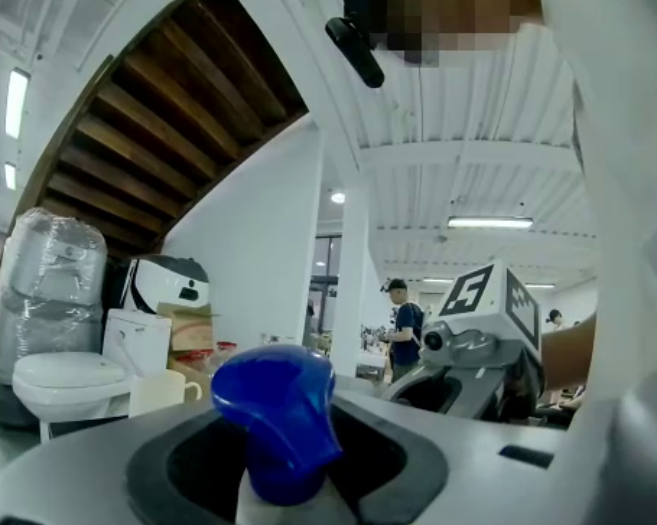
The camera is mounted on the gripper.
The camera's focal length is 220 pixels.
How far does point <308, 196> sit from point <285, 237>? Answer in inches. 13.6 in.
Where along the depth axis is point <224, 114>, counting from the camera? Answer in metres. 1.429 m.
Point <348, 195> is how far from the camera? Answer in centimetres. 251.3 cm.
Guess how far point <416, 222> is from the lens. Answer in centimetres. 362.5 cm.
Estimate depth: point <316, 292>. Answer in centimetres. 586.5 cm.
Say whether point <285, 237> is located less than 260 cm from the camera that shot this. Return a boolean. True
